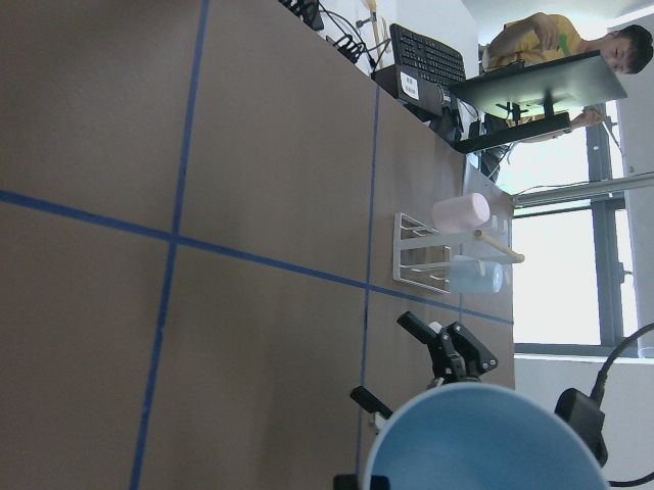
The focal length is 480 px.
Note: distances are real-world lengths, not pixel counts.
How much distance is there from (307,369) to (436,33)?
1172 mm

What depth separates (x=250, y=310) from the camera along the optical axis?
2.018ft

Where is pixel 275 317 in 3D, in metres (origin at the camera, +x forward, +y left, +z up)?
(0.649, 0.071, -0.096)

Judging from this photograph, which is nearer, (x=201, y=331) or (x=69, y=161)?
(x=69, y=161)

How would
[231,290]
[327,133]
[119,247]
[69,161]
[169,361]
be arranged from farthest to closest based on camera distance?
1. [327,133]
2. [231,290]
3. [169,361]
4. [119,247]
5. [69,161]

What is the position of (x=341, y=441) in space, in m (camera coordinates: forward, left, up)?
(0.739, -0.022, -0.302)

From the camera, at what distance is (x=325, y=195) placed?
2.502 ft

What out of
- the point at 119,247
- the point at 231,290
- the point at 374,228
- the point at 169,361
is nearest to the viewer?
the point at 119,247

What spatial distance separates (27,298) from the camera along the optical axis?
413 mm

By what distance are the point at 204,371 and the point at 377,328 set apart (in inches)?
14.74

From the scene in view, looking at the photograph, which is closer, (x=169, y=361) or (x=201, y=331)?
(x=169, y=361)

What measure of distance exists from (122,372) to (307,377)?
0.284 m

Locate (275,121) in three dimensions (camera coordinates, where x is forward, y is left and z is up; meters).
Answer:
(0.685, 0.075, 0.182)

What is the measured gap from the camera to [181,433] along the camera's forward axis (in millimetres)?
520

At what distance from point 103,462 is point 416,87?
3.288 ft

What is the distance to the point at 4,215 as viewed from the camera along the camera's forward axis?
406mm

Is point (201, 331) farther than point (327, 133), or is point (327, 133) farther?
point (327, 133)

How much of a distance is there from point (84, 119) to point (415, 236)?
667 millimetres

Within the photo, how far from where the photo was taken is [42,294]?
42.4 cm

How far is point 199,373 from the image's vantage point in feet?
1.791

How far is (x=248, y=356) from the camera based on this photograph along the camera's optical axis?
1.984ft

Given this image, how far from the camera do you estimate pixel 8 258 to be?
1.329 ft

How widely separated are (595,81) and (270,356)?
0.996 metres
